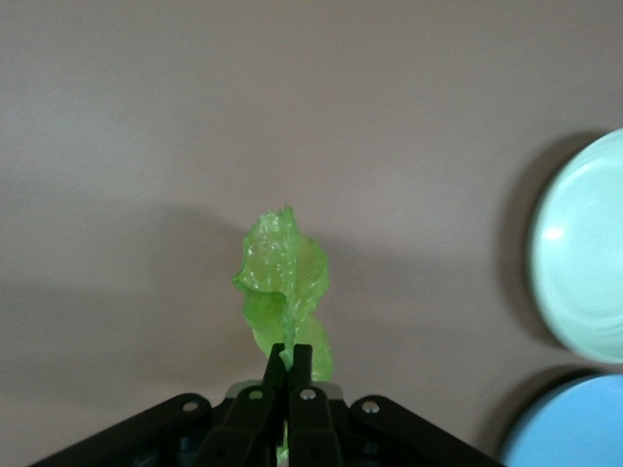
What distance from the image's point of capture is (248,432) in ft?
0.304

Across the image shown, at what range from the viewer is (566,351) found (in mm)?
341

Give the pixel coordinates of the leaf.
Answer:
(284, 291)

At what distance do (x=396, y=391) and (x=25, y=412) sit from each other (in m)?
0.265

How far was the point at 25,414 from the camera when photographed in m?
0.248

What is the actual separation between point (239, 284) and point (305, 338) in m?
0.040

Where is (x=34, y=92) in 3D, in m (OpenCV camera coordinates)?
(-0.175, -0.091, 0.234)

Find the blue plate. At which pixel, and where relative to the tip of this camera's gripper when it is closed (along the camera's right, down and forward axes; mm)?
[575, 428], offset (247, 111, 175)

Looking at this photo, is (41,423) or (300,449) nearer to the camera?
(300,449)

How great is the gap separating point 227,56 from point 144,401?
0.247 meters

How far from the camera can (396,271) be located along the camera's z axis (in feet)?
0.979

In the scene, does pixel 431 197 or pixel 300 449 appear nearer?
pixel 300 449

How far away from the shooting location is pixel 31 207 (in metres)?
0.239

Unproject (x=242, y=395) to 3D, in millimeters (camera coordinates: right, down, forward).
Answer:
(-23, 50, 118)

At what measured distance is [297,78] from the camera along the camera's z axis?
0.882ft

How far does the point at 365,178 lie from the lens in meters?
0.286

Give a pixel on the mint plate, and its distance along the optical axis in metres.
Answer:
[584, 249], 0.321 metres

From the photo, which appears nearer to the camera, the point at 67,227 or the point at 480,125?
the point at 67,227

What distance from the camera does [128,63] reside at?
9.62 inches

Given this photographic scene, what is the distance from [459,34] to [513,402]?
315 mm
